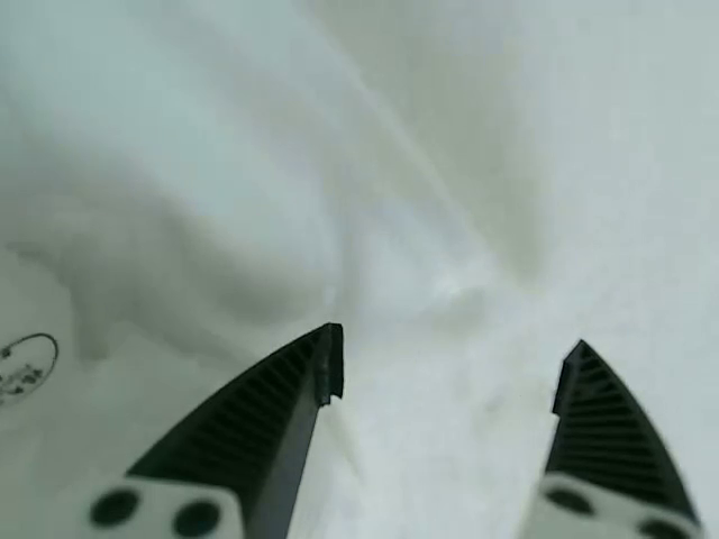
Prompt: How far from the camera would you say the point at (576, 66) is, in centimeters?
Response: 12.4 cm

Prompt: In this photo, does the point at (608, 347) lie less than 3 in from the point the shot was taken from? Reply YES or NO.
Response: NO

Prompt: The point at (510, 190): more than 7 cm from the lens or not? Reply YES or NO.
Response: YES

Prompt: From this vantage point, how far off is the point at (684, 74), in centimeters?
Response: 12.4 cm

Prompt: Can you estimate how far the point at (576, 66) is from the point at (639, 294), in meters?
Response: 0.066 m

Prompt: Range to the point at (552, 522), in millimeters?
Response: 71 mm

